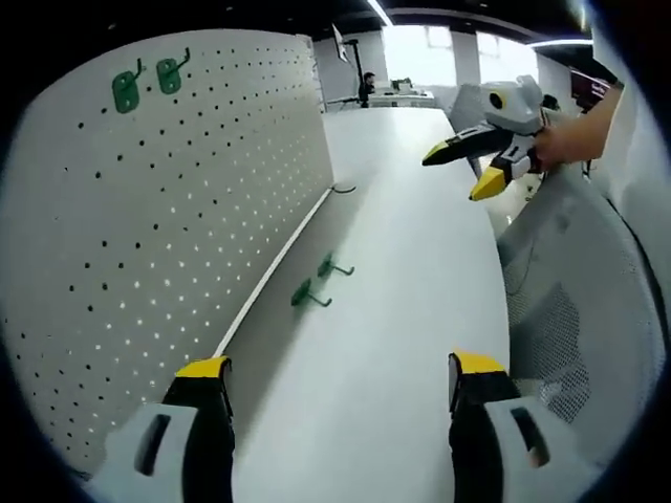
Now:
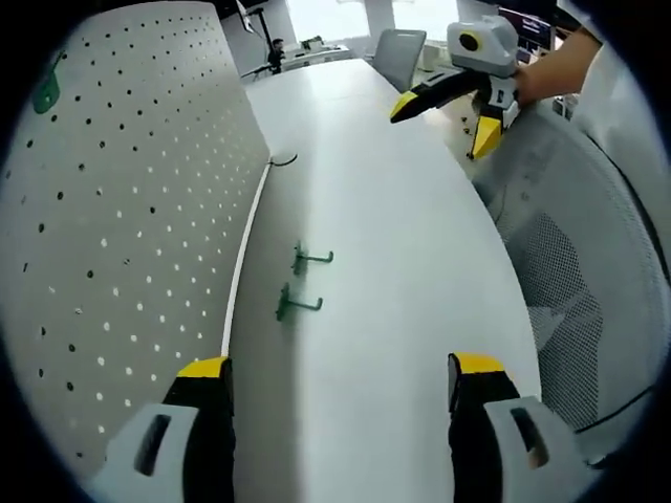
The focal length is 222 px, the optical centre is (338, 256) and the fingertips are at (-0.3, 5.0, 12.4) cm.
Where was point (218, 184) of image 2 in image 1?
[274, 199]
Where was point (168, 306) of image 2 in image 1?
[201, 275]
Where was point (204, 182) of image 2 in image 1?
[262, 194]
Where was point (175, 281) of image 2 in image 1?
[214, 259]
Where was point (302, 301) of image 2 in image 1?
[317, 297]
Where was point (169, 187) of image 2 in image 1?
[232, 189]
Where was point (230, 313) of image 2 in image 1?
[252, 299]
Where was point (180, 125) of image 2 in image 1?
[255, 144]
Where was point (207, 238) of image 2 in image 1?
[251, 238]
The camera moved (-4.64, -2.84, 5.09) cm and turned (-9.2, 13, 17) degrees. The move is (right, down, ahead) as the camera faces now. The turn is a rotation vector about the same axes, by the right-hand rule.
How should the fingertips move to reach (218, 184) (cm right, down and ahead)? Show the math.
Same point in image 1: (274, 199)
Lens distortion: too large to triangulate
Depth by eye ≈ 23.9 cm
Right of the camera ≈ -15.0 cm
Down from the camera ≈ -9.0 cm
From the fingertips = (right, down, depth) - fingertips = (-15.0, -9.0, 23.9) - (-0.3, 5.0, 12.4) = (-14.7, -14.0, 11.5) cm
Would closing now pinch that exact spot? no
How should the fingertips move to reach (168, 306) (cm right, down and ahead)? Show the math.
Same point in image 1: (201, 275)
Lens distortion: too large to triangulate
Depth by eye ≈ 14.7 cm
Right of the camera ≈ -14.7 cm
Down from the camera ≈ 4.3 cm
From the fingertips = (right, down, depth) - fingertips = (-14.7, 4.3, 14.7) - (-0.3, 5.0, 12.4) = (-14.4, -0.7, 2.3) cm
Would closing now pinch that exact spot? no
